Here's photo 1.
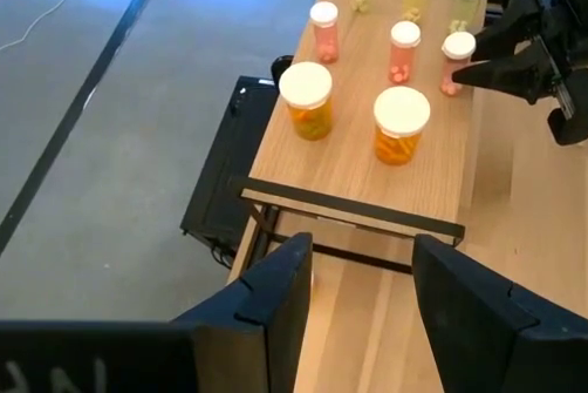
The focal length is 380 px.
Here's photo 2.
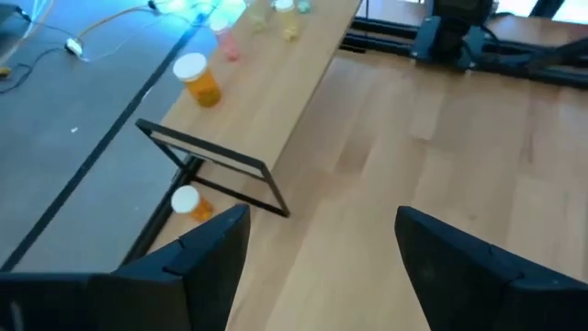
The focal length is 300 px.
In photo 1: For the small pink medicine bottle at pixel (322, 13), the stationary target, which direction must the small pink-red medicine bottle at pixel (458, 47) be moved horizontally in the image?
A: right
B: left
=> B
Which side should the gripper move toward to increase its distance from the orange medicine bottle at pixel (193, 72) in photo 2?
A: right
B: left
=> A
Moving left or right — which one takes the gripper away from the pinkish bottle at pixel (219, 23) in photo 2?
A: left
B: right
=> B
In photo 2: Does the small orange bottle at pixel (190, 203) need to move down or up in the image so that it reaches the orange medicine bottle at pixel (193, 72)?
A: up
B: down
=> A
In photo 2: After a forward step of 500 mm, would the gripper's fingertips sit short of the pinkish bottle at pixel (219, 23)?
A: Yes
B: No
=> B
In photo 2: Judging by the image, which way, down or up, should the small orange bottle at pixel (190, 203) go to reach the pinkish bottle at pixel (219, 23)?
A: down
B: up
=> B
